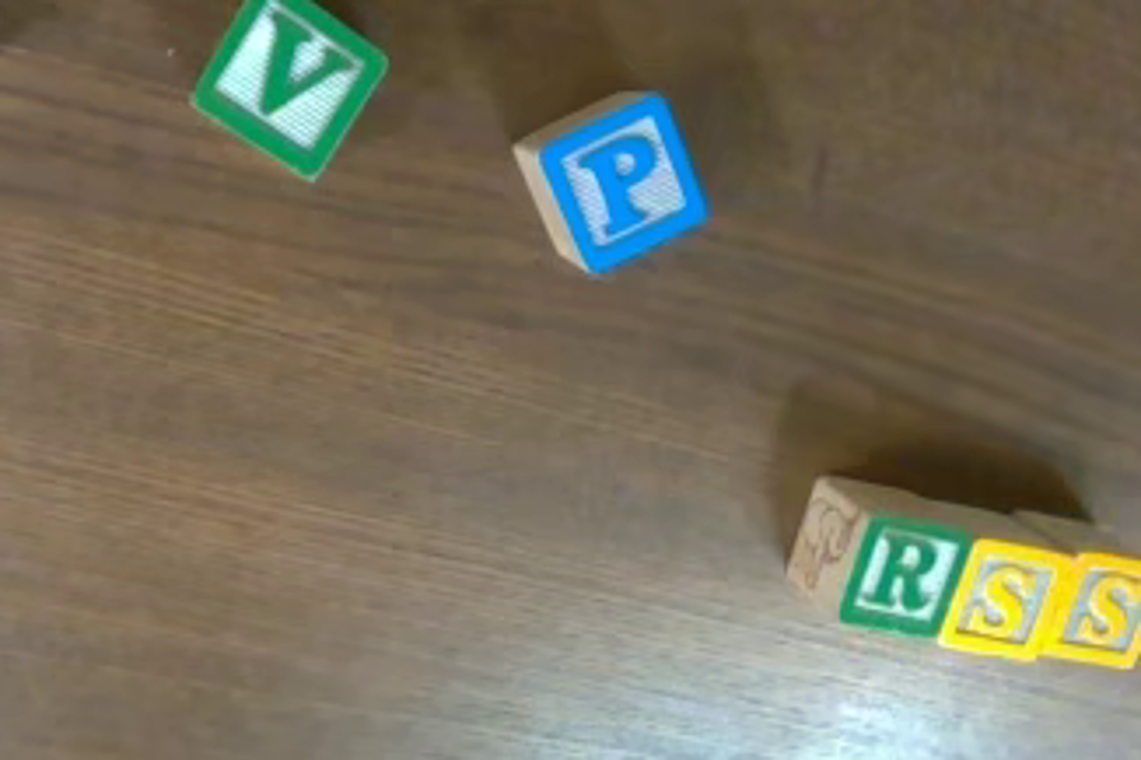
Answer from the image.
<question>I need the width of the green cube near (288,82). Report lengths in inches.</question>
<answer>1.2 in</answer>
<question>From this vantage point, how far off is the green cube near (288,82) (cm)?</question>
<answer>22.9 cm</answer>
